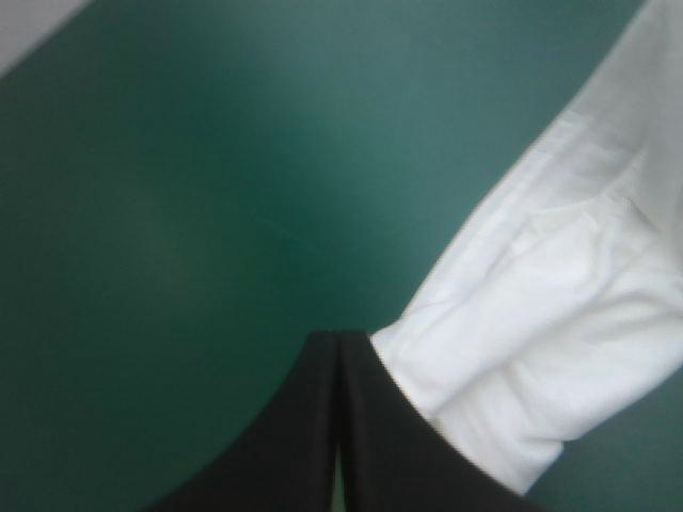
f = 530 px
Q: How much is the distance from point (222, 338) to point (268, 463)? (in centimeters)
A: About 34.2 centimeters
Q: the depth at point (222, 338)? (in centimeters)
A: About 39.8 centimeters
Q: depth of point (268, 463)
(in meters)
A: About 0.068 meters
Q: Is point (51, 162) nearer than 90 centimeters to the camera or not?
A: Yes
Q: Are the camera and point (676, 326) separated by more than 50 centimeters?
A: No
